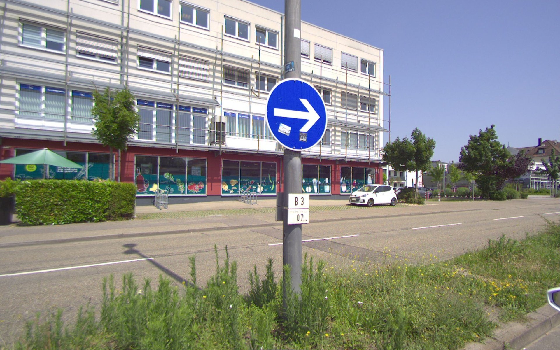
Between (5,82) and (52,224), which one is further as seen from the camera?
(5,82)

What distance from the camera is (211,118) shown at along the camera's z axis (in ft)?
62.0

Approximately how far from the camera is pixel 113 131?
38.8ft

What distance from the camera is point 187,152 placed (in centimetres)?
1877

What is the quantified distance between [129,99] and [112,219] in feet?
16.4

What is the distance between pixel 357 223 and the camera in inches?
445

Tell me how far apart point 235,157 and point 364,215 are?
33.3 ft

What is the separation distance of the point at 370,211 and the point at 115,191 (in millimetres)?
12108

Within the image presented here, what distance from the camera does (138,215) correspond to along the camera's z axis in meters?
12.3

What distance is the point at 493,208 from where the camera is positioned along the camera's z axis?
17.6m

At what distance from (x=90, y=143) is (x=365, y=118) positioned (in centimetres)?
2186

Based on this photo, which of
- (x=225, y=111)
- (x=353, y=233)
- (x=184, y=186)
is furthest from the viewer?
(x=225, y=111)

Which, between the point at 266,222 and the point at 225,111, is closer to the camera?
the point at 266,222

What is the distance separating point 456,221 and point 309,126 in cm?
1172

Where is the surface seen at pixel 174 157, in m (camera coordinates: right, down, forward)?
(-6.96, -1.19, 18.65)

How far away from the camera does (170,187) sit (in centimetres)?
1833

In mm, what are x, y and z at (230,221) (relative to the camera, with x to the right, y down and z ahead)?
(-1978, 1641, 11090)

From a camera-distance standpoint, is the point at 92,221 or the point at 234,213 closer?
the point at 92,221

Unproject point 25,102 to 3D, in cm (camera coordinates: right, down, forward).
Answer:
(-1344, -377, 1505)

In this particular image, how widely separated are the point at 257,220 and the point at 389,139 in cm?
1583

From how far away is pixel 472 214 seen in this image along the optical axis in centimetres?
1471

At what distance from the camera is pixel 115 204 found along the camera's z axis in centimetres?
1136

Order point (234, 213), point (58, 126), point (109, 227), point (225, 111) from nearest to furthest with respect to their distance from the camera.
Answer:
point (109, 227)
point (234, 213)
point (58, 126)
point (225, 111)
